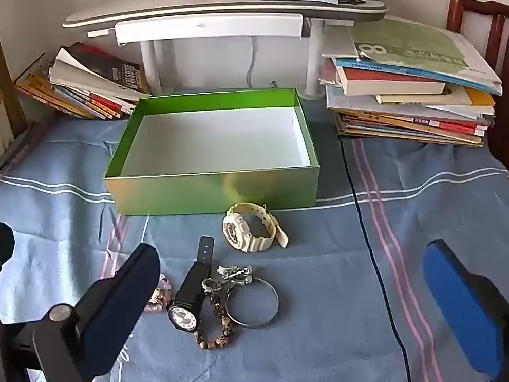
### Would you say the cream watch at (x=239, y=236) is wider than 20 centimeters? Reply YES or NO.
NO.

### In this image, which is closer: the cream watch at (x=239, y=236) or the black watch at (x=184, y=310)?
The black watch.

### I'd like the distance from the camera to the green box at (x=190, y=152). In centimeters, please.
49.8 centimeters.

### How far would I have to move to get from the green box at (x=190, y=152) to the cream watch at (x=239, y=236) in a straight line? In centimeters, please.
21.0 centimeters.

